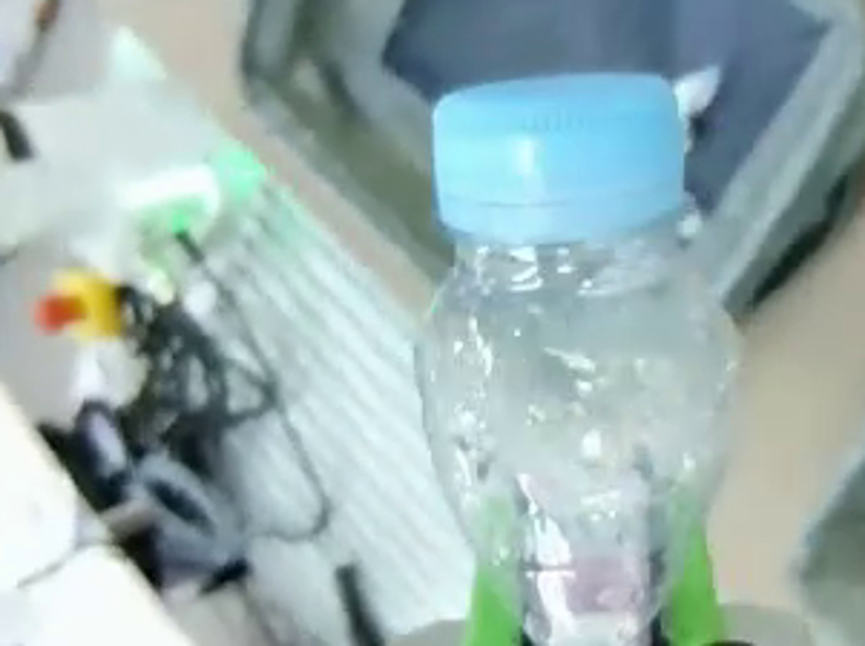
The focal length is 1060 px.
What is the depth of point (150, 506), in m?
1.021
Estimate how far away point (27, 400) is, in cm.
268.2
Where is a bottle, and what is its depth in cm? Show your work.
Pixel: (579, 351)
Edge pixels: (452, 498), (711, 498)
Apparent size = 711 − 452 = 259 px
Real size ≈ 3.0 cm
Depth = focal length × real size / apparent size = 1060 × 3.0 / 259 = 12.3 cm
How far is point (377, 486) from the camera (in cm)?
87.1
